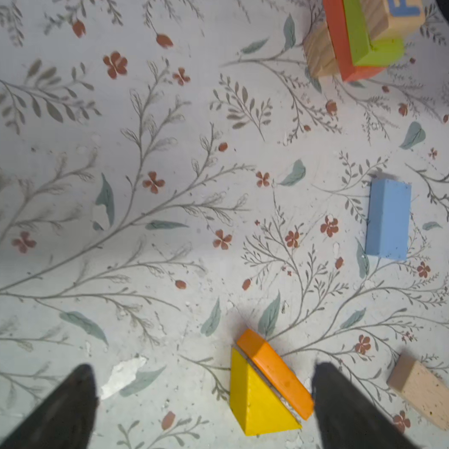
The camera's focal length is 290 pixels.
Operator: Reading the scene left to right like a line of text, which comes first, the yellow wedge located at (254, 400) or the tan block located at (422, 392)?
Robot: the yellow wedge
Operator: Suppose a toss meant for the orange wedge located at (277, 373) hit the tan block located at (422, 392) instead. Did it go wide to the right or left of the target, as seen by the camera?
Robot: right
